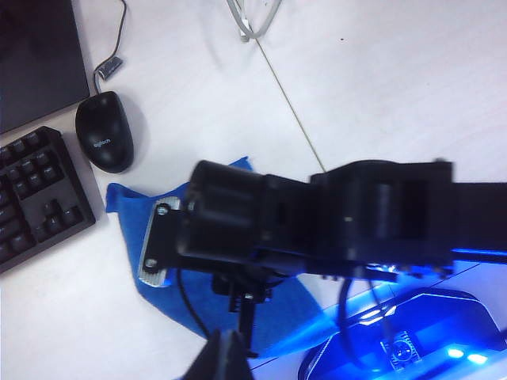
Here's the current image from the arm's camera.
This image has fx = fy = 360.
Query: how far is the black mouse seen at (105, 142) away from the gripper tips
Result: About 39.6 centimetres.
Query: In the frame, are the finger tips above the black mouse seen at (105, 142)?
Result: No.
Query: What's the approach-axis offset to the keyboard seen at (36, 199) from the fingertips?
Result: About 30.5 centimetres.
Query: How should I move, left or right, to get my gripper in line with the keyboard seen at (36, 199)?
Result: Left.
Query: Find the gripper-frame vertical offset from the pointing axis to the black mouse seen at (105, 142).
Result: Down by 8.0 centimetres.
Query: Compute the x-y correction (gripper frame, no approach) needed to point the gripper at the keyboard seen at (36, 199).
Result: Left by 26.0 centimetres, down by 13.8 centimetres.
